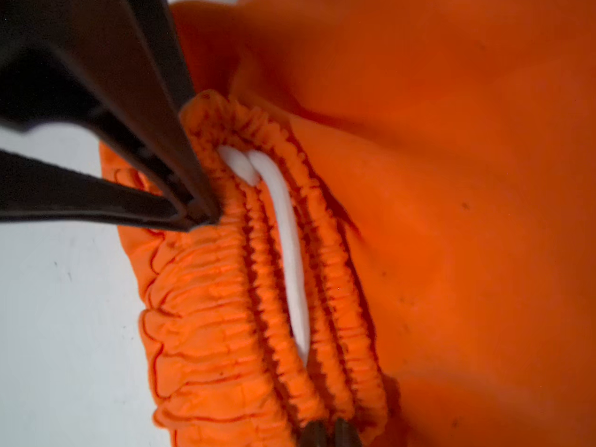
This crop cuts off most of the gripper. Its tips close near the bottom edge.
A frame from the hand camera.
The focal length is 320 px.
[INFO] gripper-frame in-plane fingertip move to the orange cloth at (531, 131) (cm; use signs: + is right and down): 6.4, -7.8
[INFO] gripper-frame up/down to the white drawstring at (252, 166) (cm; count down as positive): -6.7
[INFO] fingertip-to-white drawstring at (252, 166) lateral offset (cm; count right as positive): -2.3
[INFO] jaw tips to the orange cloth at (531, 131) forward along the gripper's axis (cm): 4.1
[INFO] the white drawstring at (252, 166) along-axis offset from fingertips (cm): 4.2
